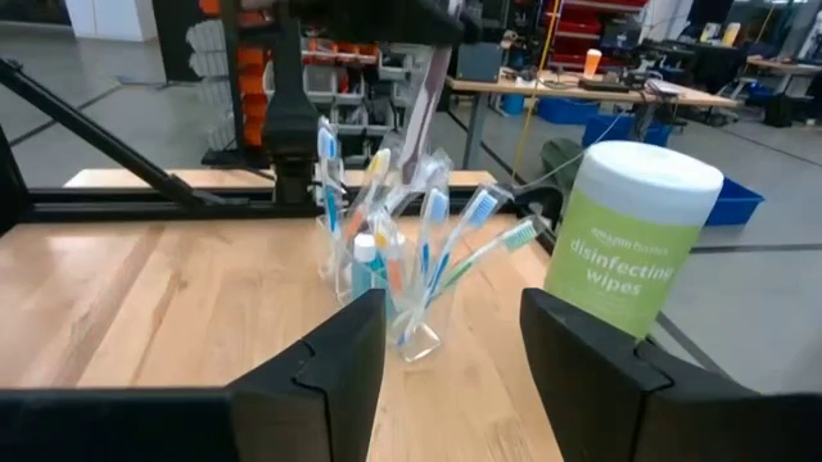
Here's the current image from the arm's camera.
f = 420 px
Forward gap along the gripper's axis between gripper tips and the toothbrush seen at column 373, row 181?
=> 32.7 centimeters
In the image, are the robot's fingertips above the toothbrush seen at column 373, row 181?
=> nope
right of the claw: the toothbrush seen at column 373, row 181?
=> nope
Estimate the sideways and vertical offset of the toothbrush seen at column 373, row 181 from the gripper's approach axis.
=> left by 5.3 centimeters, down by 4.6 centimeters
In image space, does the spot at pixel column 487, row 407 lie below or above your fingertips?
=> below
